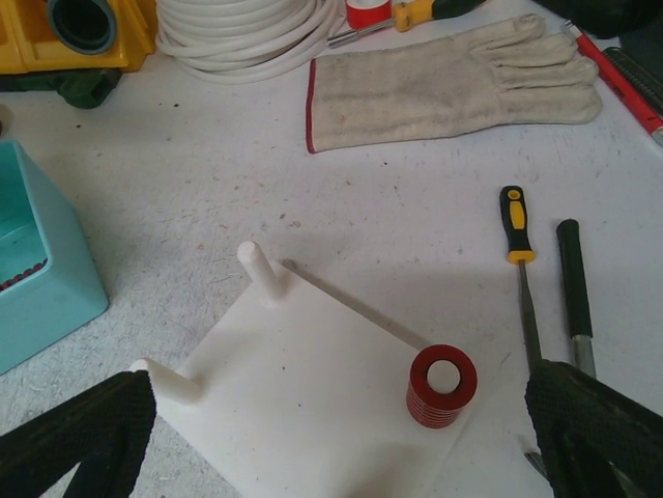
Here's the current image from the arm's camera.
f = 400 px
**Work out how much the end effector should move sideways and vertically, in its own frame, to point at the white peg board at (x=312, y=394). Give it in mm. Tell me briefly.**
It's 13mm left and 115mm down in the gripper's frame.

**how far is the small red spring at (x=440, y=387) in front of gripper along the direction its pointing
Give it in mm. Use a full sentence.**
Only counting the approach direction, the small red spring at (x=440, y=387) is forward of the fingertip plane by 63mm.

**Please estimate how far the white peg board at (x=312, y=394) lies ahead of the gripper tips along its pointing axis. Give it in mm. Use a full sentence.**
Ignoring sideways offset, the white peg board at (x=312, y=394) is ahead of the fingertips along the tool axis by 105mm.

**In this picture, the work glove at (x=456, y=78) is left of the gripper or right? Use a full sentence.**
Relative to the gripper, the work glove at (x=456, y=78) is on the right.

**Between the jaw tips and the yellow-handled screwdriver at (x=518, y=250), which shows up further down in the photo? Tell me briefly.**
The jaw tips are further down in the photo.

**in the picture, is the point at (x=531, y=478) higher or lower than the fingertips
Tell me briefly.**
The point at (x=531, y=478) is lower in the picture.

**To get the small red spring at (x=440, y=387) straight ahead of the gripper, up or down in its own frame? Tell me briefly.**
It's down.

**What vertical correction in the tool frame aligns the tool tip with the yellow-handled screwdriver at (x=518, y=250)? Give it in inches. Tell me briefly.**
You'd move 2.0in down.

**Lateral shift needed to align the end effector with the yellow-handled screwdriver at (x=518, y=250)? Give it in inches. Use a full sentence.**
The left/right displacement of the yellow-handled screwdriver at (x=518, y=250) relative to the tool tip is 4.9in right.

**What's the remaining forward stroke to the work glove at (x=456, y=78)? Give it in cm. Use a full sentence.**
The approach-axis offset between the TCP and the work glove at (x=456, y=78) is 31.7cm.

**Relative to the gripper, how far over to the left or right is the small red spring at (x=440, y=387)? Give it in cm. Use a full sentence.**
The off-center distance of the small red spring at (x=440, y=387) from the gripper centerline is 4.9cm right.

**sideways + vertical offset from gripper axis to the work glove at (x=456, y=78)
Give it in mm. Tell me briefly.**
Go 107mm right and 46mm up.

